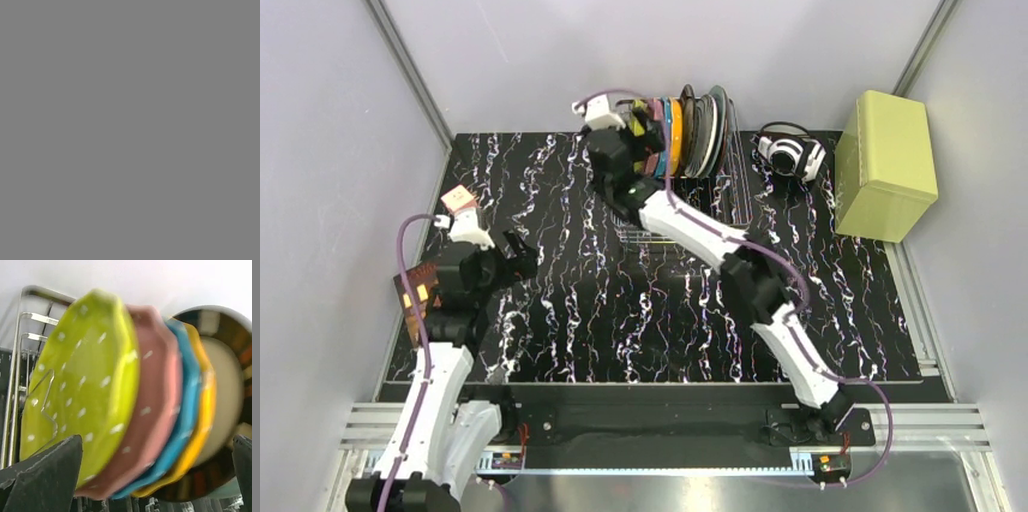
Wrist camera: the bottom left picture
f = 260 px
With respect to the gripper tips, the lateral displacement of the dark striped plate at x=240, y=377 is 8.2 centimetres right.
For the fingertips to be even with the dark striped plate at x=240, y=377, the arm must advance 10.7 centimetres.
